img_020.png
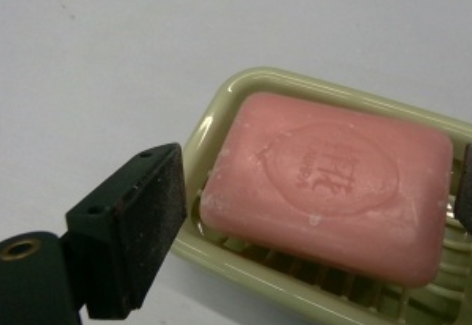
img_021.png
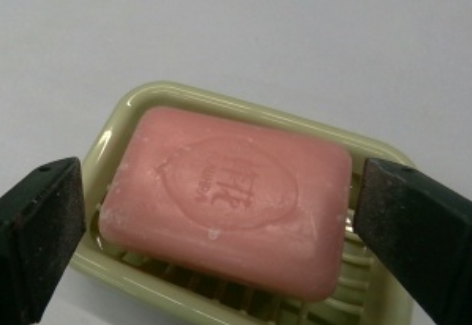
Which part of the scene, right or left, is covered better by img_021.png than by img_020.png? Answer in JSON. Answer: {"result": "right"}
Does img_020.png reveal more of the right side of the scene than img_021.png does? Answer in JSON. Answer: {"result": "no"}
